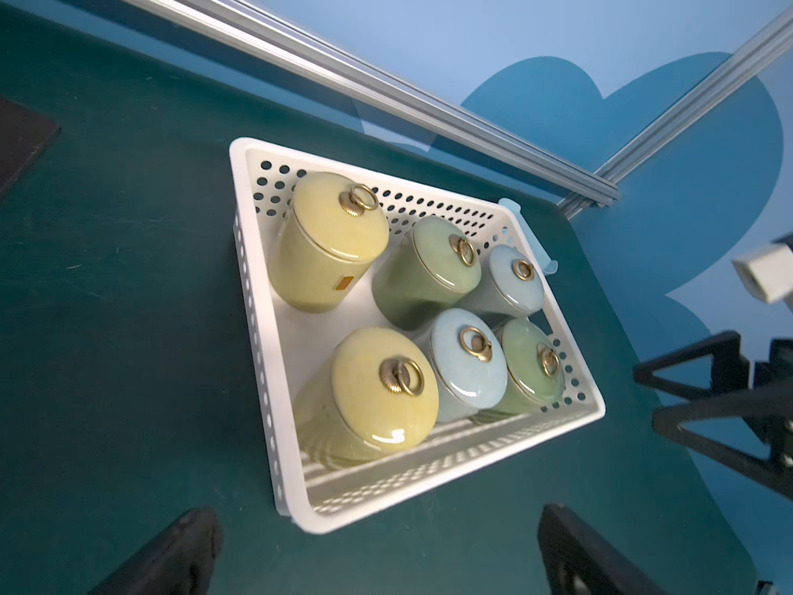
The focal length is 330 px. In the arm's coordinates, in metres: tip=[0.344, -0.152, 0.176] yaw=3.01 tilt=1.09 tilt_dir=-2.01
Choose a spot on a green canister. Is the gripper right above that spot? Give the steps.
Green canister: at (428, 273)
Spot straight below the gripper: (294, 521)
Offset right in the image ≈ 0.094 m
Offset up in the image ≈ 0.174 m
Image right, in the arm's axes = (cos(yaw), sin(yaw)) = (cos(3.01), sin(3.01)) = (-0.991, 0.131)
Image up, in the arm's axes = (-sin(yaw), cos(yaw)) = (-0.131, -0.991)
Move = offset right × image right + offset up × image up = 0.094 × (-0.991, 0.131) + 0.174 × (-0.131, -0.991) = (-0.116, -0.160) m
New position = tip + move = (0.344, -0.152) + (-0.116, -0.160) = (0.228, -0.312) m
Distance to move = √((-0.116)² + (-0.160)²) = 0.198 m
Lined up (within 0.02 m)? 0.198 ≥ 0.02, so no
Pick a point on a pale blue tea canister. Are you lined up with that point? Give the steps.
Pale blue tea canister: at (458, 343)
Spot straight below the gripper: (294, 521)
Offset right in the image ≈ 0.106 m
Offset up in the image ≈ 0.109 m
Image right, in the arm's axes = (cos(yaw), sin(yaw)) = (cos(3.01), sin(3.01)) = (-0.991, 0.131)
Image up, in the arm's axes = (-sin(yaw), cos(yaw)) = (-0.131, -0.991)
Move = offset right × image right + offset up × image up = 0.106 × (-0.991, 0.131) + 0.109 × (-0.131, -0.991) = (-0.119, -0.094) m
New position = tip + move = (0.344, -0.152) + (-0.119, -0.094) = (0.225, -0.246) m
Distance to move = √((-0.119)² + (-0.094)²) = 0.152 m
Lined up (within 0.02 m)? 0.152 ≥ 0.02, so no
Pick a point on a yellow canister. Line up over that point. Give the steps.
Yellow canister: at (333, 234)
Spot straight below the gripper: (294, 521)
Offset right in the image ≈ 0.002 m
Offset up in the image ≈ 0.165 m
Image right, in the arm's axes = (cos(yaw), sin(yaw)) = (cos(3.01), sin(3.01)) = (-0.991, 0.131)
Image up, in the arm's axes = (-sin(yaw), cos(yaw)) = (-0.131, -0.991)
Move = offset right × image right + offset up × image up = 0.002 × (-0.991, 0.131) + 0.165 × (-0.131, -0.991) = (-0.024, -0.163) m
New position = tip + move = (0.344, -0.152) + (-0.024, -0.163) = (0.320, -0.315) m
Distance to move = √((-0.024)² + (-0.163)²) = 0.165 m
Lined up before the move (within 0.02 m)? 0.165 ≥ 0.02, so no
